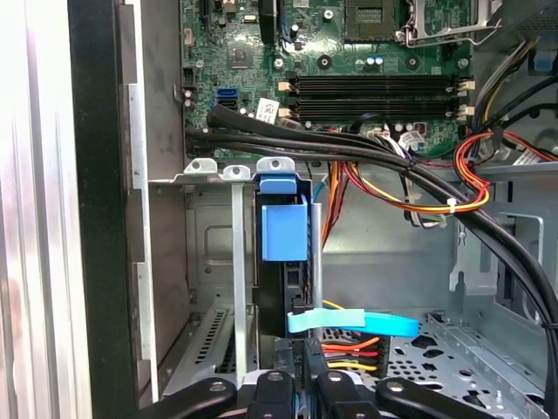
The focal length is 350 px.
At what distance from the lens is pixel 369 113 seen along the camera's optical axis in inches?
11.24

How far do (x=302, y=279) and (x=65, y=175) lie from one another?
262 mm

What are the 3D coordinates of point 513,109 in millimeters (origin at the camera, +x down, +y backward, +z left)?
(-92, -305, -210)

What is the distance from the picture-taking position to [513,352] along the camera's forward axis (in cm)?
24.9

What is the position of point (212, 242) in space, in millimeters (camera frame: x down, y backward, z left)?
(27, -316, 61)

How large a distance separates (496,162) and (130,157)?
28.9 centimetres

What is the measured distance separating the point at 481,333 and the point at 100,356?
0.938ft

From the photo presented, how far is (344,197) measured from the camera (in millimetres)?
319

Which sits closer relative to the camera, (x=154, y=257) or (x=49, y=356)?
(x=154, y=257)

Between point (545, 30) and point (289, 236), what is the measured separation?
0.893 ft

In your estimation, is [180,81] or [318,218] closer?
[318,218]

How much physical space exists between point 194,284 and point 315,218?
0.185 m

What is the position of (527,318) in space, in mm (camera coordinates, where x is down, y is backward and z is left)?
(72, -233, -170)

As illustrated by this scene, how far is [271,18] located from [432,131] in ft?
0.542

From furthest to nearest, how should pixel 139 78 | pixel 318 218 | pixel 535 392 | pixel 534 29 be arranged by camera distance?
1. pixel 534 29
2. pixel 535 392
3. pixel 318 218
4. pixel 139 78

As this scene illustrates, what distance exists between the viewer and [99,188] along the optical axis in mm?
141

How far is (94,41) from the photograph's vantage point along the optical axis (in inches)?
5.38

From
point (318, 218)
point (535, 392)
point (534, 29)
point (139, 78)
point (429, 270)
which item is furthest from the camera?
point (429, 270)

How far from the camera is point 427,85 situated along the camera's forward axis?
0.947 ft

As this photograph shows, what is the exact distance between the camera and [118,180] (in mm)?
141

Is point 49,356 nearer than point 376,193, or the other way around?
point 376,193

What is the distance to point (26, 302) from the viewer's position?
0.324 meters

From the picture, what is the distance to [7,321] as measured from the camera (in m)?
0.326
